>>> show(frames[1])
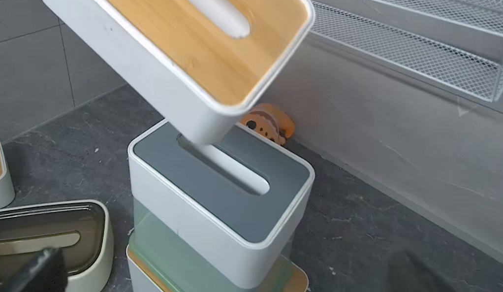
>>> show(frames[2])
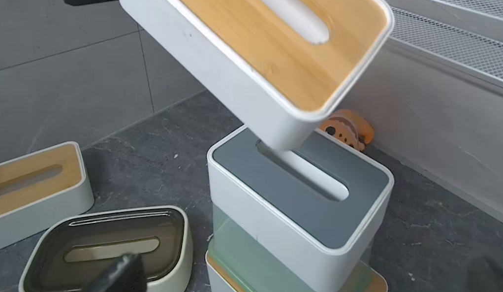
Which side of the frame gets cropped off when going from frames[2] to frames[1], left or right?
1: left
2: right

1

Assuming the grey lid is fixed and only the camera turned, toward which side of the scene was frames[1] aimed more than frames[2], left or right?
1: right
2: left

1

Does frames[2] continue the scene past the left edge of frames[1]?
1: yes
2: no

1

